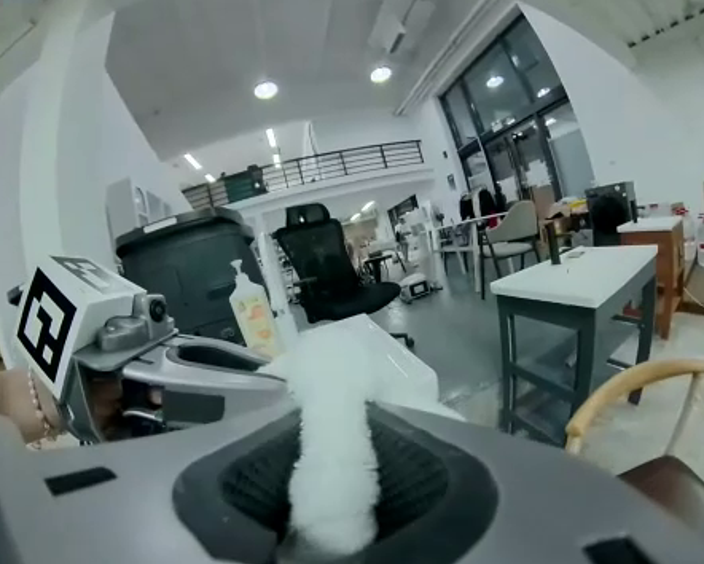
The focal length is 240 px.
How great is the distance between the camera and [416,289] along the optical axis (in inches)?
106.17

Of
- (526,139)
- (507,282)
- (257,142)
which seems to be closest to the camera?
(507,282)

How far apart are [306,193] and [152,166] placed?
154.50 inches

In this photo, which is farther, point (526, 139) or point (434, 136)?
point (434, 136)

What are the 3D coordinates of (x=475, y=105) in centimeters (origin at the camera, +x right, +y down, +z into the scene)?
(289.0, -407.6, 454.6)

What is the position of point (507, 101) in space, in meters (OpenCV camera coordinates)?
(3.192, -3.676, 3.770)

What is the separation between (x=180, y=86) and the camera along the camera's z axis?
11.164 feet

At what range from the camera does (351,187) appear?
6.08m

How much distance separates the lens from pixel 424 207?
20.960ft

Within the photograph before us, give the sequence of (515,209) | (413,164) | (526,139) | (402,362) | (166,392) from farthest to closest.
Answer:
(413,164), (526,139), (515,209), (402,362), (166,392)

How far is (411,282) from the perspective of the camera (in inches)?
105.56

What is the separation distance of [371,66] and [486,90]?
2.63 m

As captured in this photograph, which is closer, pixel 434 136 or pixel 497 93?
pixel 497 93

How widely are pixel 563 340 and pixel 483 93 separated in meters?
5.89

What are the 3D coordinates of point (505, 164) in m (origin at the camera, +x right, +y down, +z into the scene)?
(3.408, -2.581, 4.543)

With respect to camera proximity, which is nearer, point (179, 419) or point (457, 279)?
point (179, 419)

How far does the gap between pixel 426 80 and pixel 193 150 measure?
6051mm

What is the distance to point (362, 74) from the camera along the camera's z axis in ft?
15.28

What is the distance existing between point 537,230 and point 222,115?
6329 millimetres

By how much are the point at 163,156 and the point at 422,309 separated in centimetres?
696.4

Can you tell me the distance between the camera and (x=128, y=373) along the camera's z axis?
0.10 meters

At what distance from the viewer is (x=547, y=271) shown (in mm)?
779

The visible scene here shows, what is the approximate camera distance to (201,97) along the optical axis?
3.87m
